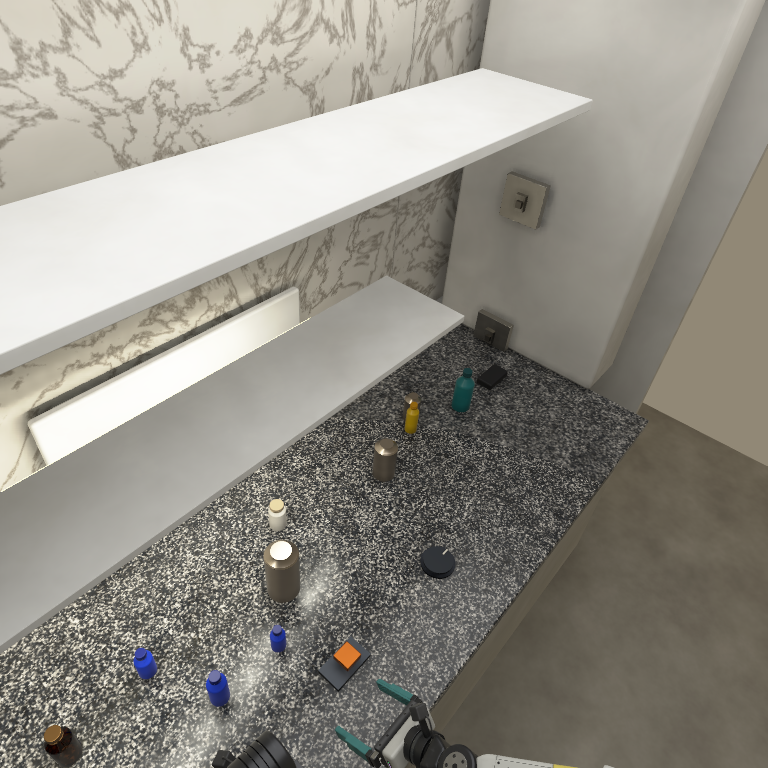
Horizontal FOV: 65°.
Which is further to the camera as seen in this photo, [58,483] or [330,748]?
[330,748]

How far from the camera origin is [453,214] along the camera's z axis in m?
2.562

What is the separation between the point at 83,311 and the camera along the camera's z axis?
805 millimetres

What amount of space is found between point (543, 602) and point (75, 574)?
2.158 m

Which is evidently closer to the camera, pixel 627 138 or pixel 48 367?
pixel 48 367

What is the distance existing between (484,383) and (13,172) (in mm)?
1687

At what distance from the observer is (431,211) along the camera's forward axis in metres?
2.415

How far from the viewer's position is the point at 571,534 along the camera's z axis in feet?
7.909

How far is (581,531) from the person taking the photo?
2701 mm

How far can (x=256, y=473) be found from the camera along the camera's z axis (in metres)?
1.982

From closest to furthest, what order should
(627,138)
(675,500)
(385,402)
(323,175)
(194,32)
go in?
(323,175) → (194,32) → (627,138) → (385,402) → (675,500)

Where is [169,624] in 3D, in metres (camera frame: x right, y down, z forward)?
(-0.566, 0.634, 1.587)

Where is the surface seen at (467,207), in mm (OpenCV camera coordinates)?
(329, -695, 2370)

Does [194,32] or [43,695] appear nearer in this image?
[194,32]

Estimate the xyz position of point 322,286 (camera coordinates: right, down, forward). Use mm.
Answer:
(-215, -341, 2102)

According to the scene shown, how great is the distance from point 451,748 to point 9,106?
1394mm

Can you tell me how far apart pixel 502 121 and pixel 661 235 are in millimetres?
878

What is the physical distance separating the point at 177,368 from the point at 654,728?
222.6cm

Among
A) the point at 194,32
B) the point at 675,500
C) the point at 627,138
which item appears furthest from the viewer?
the point at 675,500

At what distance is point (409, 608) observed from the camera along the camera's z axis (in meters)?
1.668

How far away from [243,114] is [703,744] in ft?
8.878

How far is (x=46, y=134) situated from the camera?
1.185 metres

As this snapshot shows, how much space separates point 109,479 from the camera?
121.9 centimetres
